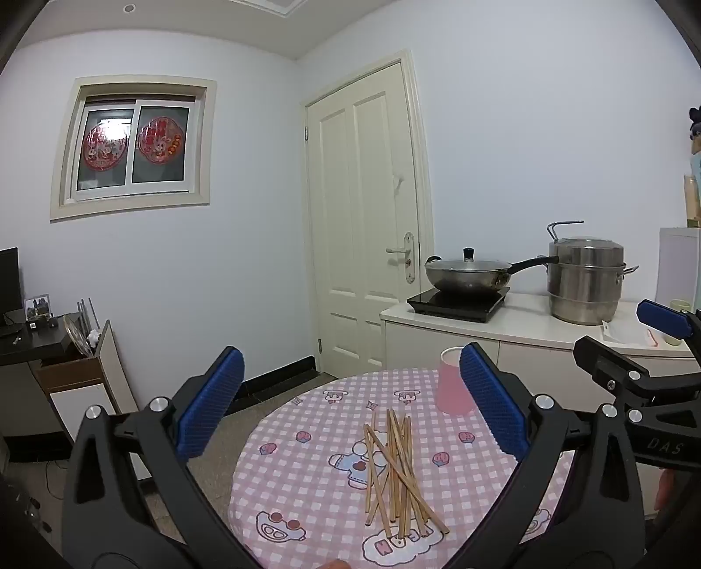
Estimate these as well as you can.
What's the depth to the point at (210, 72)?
126.9 cm.
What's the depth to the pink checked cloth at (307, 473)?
31.1 cm.
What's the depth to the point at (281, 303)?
182.8 cm.
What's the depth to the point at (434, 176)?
118.7 cm.
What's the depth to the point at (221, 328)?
151.8 cm.
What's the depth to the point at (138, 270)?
113.9 cm.
